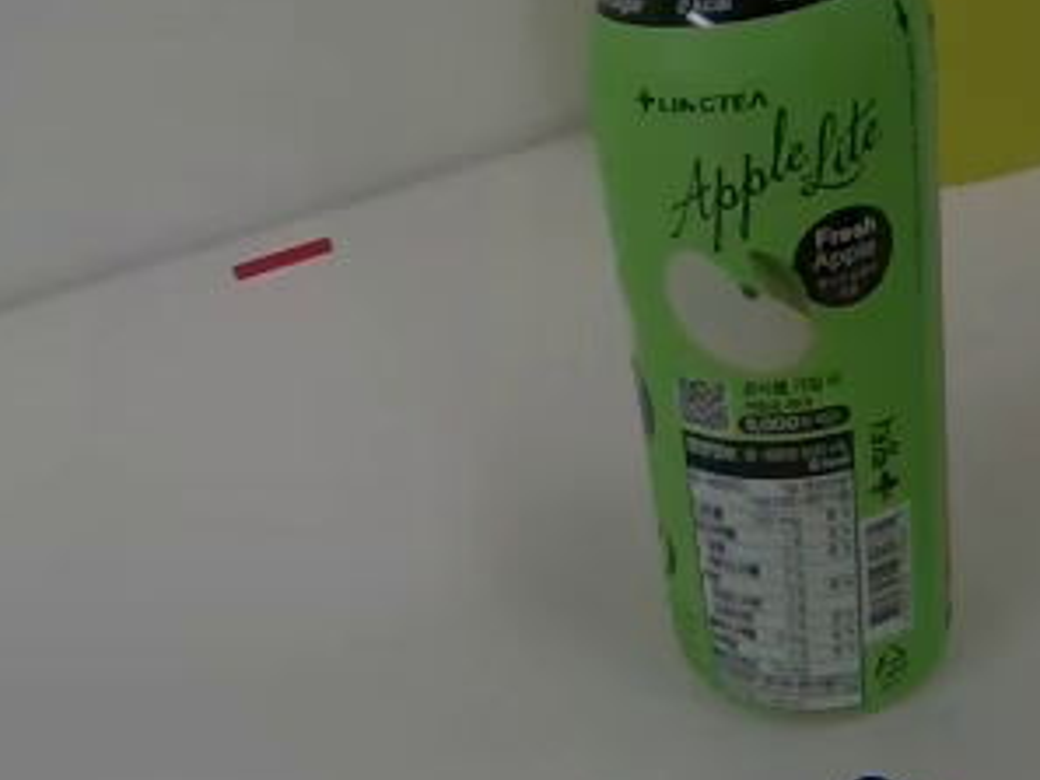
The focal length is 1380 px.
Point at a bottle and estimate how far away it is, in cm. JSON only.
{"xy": [761, 103], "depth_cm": 23.5}
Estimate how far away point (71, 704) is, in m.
0.396
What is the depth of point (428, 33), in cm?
63.3
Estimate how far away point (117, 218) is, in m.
0.656
